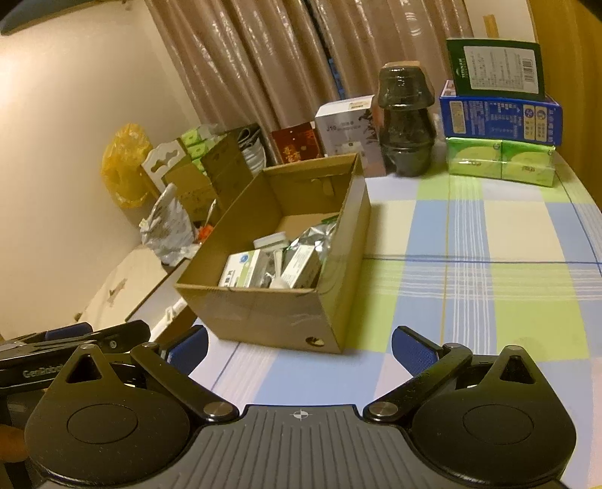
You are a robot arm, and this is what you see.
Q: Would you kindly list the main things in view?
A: In view are an open cardboard box, a checked tablecloth, curtains, a dark plastic-looking container, a yellow plastic bag, a stack of packages and a black gripper.
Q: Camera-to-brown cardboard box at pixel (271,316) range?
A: Approx. 325 mm.
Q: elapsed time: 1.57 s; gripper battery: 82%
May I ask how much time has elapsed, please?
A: 1.57 seconds
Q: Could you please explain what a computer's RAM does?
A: RAM temporarily holds the data and programs that a computer is currently using.
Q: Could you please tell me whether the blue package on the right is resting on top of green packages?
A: Yes, the blue package is resting on top of green packages.
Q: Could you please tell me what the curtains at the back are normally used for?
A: Curtains are normally used to cover a window and block light or give privacy.
